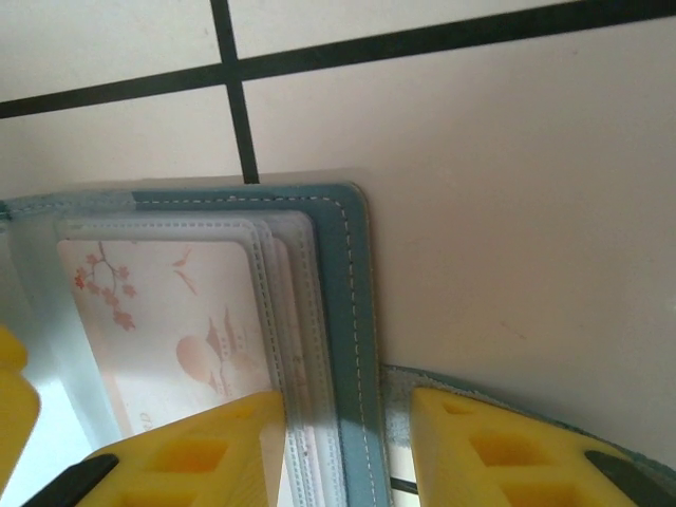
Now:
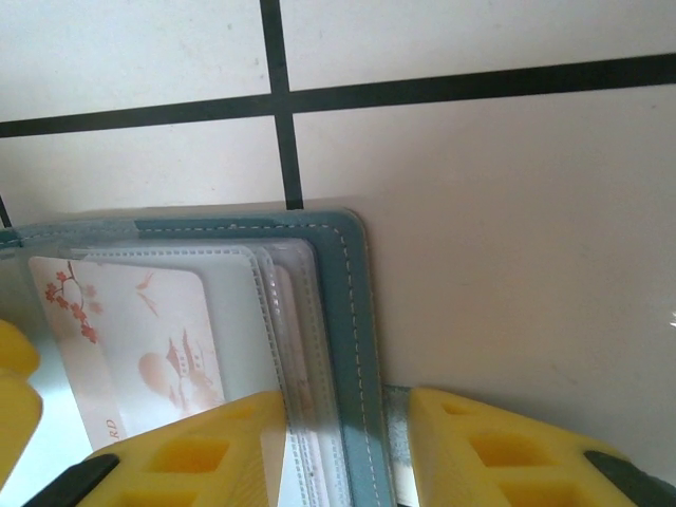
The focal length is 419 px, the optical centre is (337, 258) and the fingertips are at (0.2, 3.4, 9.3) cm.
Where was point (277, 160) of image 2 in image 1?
[232, 128]
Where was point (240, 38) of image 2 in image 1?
[189, 9]
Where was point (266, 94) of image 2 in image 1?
[217, 64]
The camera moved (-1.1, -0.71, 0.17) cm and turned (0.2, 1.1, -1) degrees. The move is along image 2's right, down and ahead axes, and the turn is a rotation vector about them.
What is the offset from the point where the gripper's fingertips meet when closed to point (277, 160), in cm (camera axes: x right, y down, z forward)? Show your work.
Same point in image 1: (232, 128)
Lens distortion: small
With the camera's turn undone = (232, 128) rotated by (-0.2, -1.1, 1) degrees = (226, 127)
Shift in x = 226 - 277 = -51 px
Pixels from centre = 226 - 337 = -111 px
Depth = (focal length · move right - pixels from centre · move ahead) / shift = (419 · (-1.1) - (-111) · 0.17) / (-51) = (-460.9 - (-18.87)) / (-51) = -442.03 / (-51) = 8.7 cm
Right of the camera = (x - centre x) · depth / focal length = (277 - 337) · 8.7 / 419 = -1.2 cm
Down from the camera = (y - centre y) · depth / focal length = (160 - 258) · 8.7 / 419 = -2.0 cm
From the fingertips = (right, down, depth) - fingertips = (-1.2, -2.0, 8.7) - (0.2, 3.4, 9.3) = (-1.4, -5.4, -0.6) cm
Between the fingers? no
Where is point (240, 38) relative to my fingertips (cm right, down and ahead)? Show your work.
Same point in image 1: (189, 9)
Lens distortion: small
With the camera's turn undone = (189, 9) rotated by (-0.2, -1.1, 1) degrees = (185, 7)
Shift in x = 185 - 240 = -55 px
Pixels from centre = 185 - 337 = -152 px
Depth = (focal length · move right - pixels from centre · move ahead) / shift = (419 · (-1.1) - (-152) · 0.17) / (-55) = (-460.9 - (-25.84)) / (-55) = -435.06 / (-55) = 7.9 cm
Right of the camera = (x - centre x) · depth / focal length = (240 - 337) · 7.9 / 419 = -1.8 cm
Down from the camera = (y - centre y) · depth / focal length = (38 - 258) · 7.9 / 419 = -4.1 cm
From the fingertips = (right, down, depth) - fingertips = (-1.8, -4.1, 7.9) - (0.2, 3.4, 9.3) = (-2.0, -7.5, -1.4) cm
Between the fingers? no
